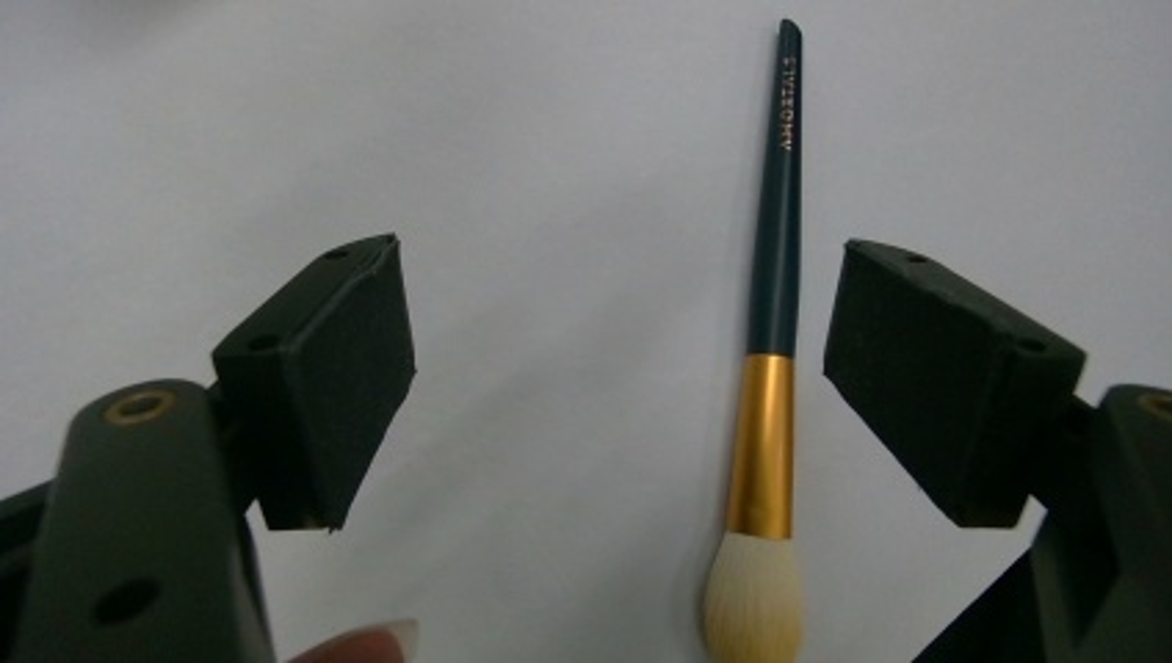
the gold ferrule long side: 5 centimetres.
the gold ferrule @ (764, 451) ↔ the makeup brush @ (755, 587) distance: 3 centimetres.
